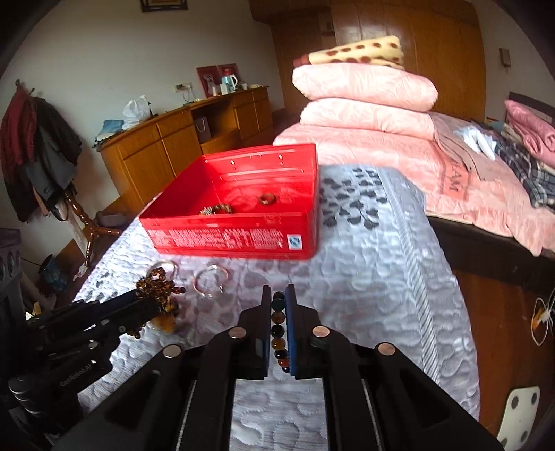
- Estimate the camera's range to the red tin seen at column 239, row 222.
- That's 228 mm.
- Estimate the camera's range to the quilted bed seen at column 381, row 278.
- That's 213 mm.
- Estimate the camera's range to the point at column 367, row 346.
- That's 161 mm.
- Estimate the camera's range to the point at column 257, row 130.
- That's 2522 mm.
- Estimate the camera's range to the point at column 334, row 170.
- That's 420 mm.
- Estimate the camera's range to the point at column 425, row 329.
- That's 155 mm.
